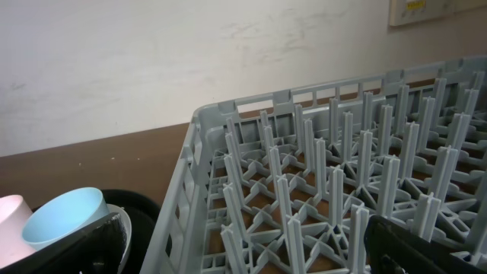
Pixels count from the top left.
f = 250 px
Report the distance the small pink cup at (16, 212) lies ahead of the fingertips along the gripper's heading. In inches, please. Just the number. 5.3
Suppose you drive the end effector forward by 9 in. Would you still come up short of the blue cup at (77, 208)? no
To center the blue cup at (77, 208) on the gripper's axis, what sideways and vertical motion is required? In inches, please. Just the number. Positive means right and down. (-7.6, 4.9)
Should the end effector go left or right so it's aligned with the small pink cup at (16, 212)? left
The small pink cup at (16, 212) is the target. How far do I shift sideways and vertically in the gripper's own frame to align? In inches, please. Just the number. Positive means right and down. (-9.7, 4.5)
